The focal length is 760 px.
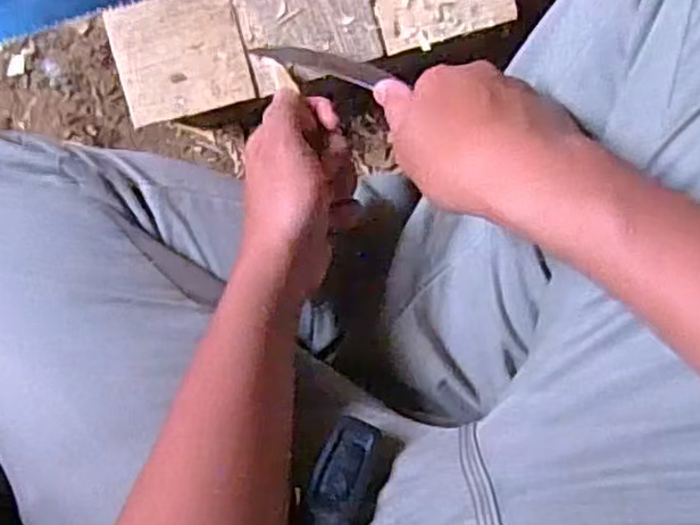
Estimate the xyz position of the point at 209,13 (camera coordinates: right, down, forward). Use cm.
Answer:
(-9.6, -16.9, 50.4)

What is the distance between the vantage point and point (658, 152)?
1.207 ft

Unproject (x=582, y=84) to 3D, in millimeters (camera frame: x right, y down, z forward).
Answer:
(122, -95, 413)

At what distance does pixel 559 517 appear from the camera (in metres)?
0.368

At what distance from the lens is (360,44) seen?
1.670ft

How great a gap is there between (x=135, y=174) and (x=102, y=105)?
17.9 centimetres

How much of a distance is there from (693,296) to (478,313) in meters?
0.201

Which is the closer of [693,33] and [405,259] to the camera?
[693,33]

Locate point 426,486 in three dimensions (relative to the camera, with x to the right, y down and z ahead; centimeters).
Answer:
(3.7, 11.4, 39.5)

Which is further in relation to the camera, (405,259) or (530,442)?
(405,259)

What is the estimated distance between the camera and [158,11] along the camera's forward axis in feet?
1.648

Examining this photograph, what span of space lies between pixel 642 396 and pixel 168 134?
42.1 cm

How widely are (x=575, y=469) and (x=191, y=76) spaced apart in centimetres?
34.1

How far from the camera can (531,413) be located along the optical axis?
388 millimetres

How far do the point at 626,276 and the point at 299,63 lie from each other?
0.932 feet

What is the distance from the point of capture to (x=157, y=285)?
0.446 m

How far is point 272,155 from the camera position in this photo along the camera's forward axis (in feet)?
1.442

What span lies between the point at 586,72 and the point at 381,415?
21.6 centimetres

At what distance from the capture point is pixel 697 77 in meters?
0.355

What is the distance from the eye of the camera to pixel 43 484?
0.430m
